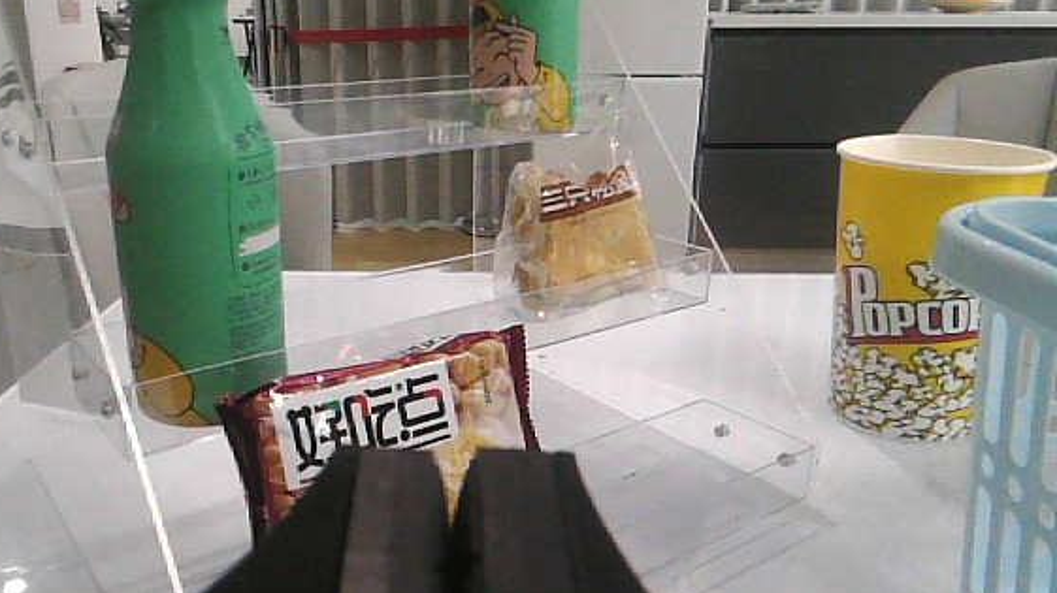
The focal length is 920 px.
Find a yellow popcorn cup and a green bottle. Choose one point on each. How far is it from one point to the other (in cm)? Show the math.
Yellow popcorn cup: pixel (916, 290), depth ≈ 54.9 cm
Green bottle: pixel (193, 177), depth ≈ 35.3 cm
Difference in the image plane ≈ 37.4 cm
Depth difference = 54.9 − 35.3 = 19.6 cm
Distance = √(difference in the image plane² + depth difference²) = √(37.4² + 19.6²) = 42.2 cm
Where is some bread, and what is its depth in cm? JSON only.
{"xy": [577, 241], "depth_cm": 49.5}
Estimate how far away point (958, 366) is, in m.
0.562
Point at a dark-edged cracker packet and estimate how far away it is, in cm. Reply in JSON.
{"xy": [389, 432], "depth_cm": 37.5}
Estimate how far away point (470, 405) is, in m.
0.398
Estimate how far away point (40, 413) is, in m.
0.631
